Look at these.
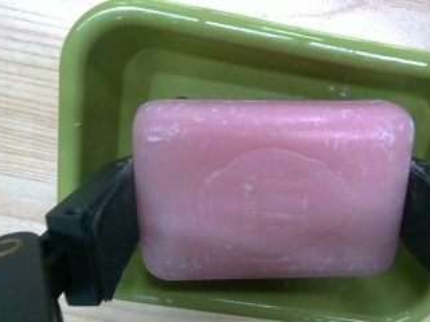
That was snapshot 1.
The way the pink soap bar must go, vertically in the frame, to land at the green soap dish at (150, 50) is up.
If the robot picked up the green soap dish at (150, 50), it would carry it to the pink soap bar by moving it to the right in the frame.
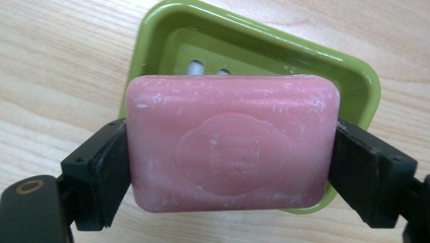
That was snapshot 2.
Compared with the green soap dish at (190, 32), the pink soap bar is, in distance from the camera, closer.
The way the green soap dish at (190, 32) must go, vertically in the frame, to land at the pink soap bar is down.
